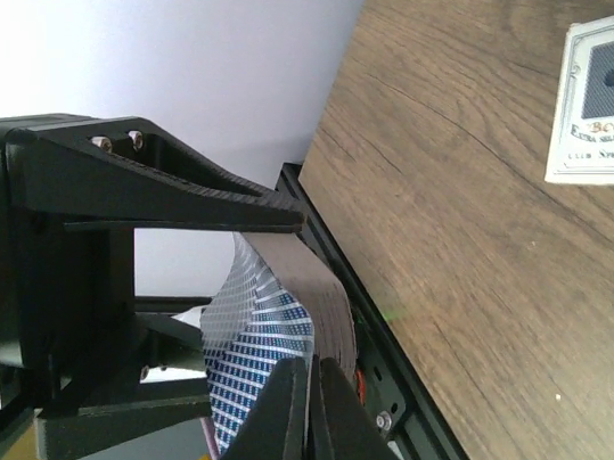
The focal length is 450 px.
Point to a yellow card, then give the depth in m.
There isn't a yellow card in this view.
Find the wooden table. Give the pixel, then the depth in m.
x=473, y=245, 0.335 m
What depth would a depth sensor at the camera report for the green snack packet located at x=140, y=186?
This photo doesn't show any green snack packet.
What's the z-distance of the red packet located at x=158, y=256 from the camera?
I can't answer that: there isn't a red packet in the photo.
